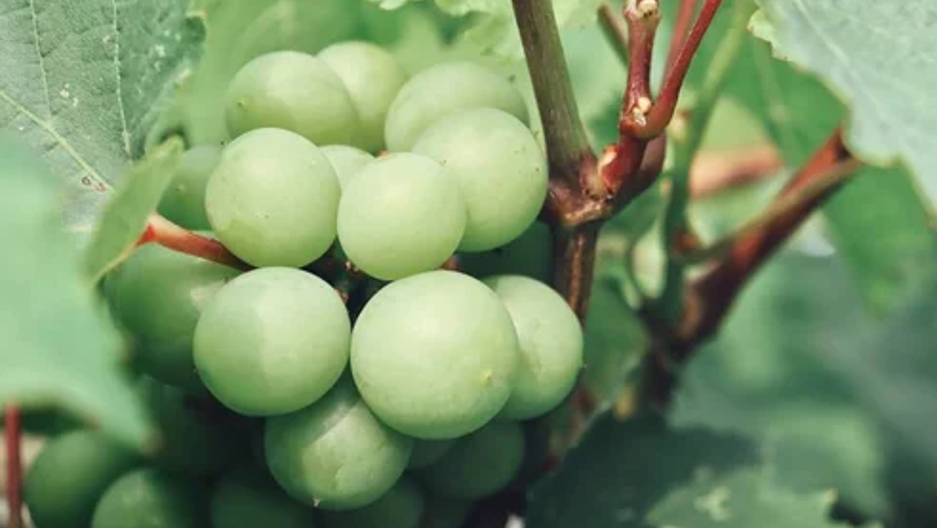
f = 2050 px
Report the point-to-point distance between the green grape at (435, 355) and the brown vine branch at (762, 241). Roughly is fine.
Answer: Just about 9 cm.
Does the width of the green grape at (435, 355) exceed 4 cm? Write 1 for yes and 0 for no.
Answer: 0
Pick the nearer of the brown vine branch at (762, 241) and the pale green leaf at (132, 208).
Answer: The pale green leaf, by the look of it.
